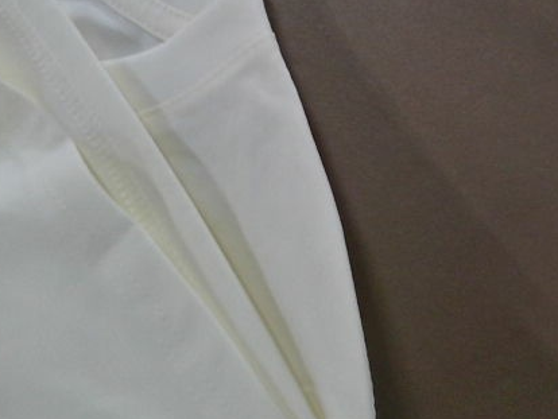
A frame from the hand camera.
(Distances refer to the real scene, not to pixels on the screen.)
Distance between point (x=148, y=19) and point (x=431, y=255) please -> 12.1 centimeters.
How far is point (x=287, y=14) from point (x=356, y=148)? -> 4.9 centimeters.
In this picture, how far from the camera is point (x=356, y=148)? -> 19.0 centimeters.
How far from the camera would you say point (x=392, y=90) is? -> 18.7 centimeters.
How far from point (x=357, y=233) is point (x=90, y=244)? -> 9.1 centimeters.
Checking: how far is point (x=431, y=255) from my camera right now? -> 18.4 centimeters.
